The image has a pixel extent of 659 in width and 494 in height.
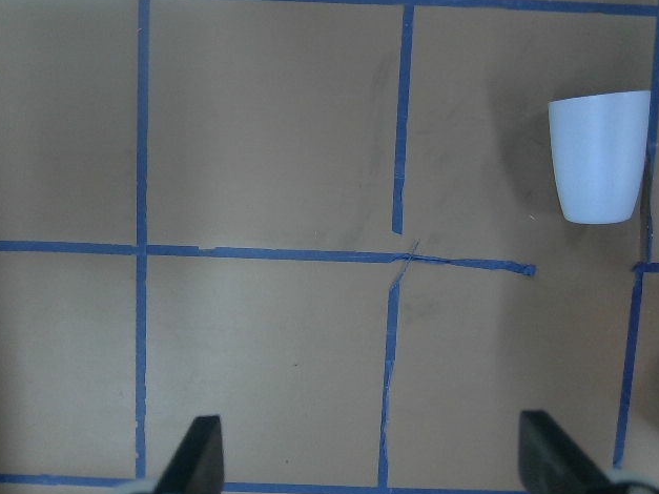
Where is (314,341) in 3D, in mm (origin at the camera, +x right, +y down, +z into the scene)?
(-14, 92, 478)

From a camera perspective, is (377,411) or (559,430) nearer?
(559,430)

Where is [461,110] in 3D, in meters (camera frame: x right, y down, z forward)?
(0.125, -0.128, 0.460)

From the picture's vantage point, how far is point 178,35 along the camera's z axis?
0.452 metres

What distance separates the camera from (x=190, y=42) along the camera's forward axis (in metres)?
0.453

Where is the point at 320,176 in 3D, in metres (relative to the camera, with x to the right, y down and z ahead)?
(-0.009, -0.067, 0.464)

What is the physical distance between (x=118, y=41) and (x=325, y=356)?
0.355 m

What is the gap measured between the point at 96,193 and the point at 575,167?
1.425ft

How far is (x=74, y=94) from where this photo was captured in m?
0.456

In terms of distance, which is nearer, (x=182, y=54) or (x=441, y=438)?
(x=182, y=54)

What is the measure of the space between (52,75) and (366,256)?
340 mm

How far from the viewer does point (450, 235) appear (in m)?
0.470

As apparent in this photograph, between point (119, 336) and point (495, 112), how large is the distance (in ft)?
1.381

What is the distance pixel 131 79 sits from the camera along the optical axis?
455 mm

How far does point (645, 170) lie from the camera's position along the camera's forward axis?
1.538ft

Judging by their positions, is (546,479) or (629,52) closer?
(546,479)

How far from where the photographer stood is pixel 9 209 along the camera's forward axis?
46.5cm

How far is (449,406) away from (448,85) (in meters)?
0.311

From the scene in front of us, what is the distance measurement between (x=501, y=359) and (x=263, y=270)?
25.0cm

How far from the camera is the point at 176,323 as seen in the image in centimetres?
47.6

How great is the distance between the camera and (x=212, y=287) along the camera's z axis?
0.473m
